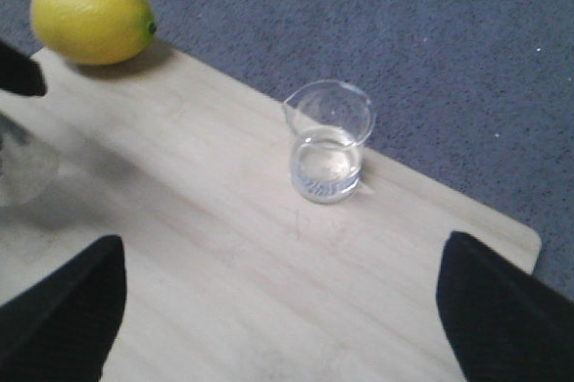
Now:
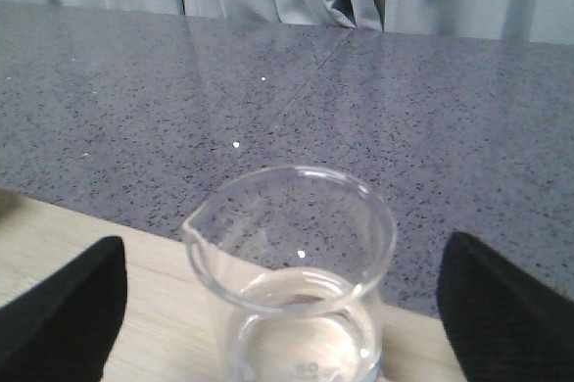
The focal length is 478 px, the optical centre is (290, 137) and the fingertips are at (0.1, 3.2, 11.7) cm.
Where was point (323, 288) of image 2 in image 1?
[340, 138]
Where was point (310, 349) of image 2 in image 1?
[328, 163]
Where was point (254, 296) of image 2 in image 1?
[308, 134]
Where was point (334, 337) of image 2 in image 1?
[340, 160]
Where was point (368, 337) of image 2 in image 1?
[356, 162]
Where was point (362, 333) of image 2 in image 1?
[354, 160]
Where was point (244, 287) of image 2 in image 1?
[304, 129]
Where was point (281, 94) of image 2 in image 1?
out of view
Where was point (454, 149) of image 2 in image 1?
[451, 55]
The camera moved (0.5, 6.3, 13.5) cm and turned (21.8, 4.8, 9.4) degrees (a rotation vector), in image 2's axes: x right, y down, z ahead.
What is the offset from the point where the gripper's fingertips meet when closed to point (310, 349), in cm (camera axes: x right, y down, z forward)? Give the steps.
Match in image 1: (328, 163)
Lens distortion: small
With the camera's turn undone = (328, 163) rotated by (-21.8, -4.8, -9.4) degrees = (309, 354)
Parallax in y = 354 - 349 = 5 px, too small to triangulate
Estimated depth: about 15.1 cm
Right of the camera = (x - centre x) * depth / focal length = (310 - 290) * 15.1 / 478 = 0.6 cm
Down from the camera = (y - centre y) * depth / focal length = (349 - 137) * 15.1 / 478 = 6.7 cm
From the fingertips = (right, down, depth) - fingertips = (0.6, 6.7, 15.1) - (0.1, 3.2, 11.7) = (0.5, 3.5, 3.4) cm
If I closed now, would that point be between the fingertips? no
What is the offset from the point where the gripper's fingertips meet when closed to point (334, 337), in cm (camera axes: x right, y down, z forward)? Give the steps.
Match in image 1: (340, 160)
Lens distortion: small
With the camera's turn undone = (340, 160) rotated by (-21.8, -4.8, -9.4) degrees = (322, 348)
Parallax in x = 322 - 334 = -12 px
Pixels from centre = 322 - 290 = 32 px
Depth = (focal length * move right - pixels from centre * move ahead) / parallax = (478 * 0.5 - 32 * 13.5) / (-12) = (239 - 432) / (-12) = -193 / (-12) = 16.1 cm
Right of the camera = (x - centre x) * depth / focal length = (334 - 290) * 16.1 / 478 = 1.5 cm
Down from the camera = (y - centre y) * depth / focal length = (337 - 137) * 16.1 / 478 = 6.7 cm
From the fingertips = (right, down, depth) - fingertips = (1.5, 6.7, 16.1) - (0.1, 3.2, 11.7) = (1.4, 3.5, 4.4) cm
If I closed now, would that point be between the fingertips? no
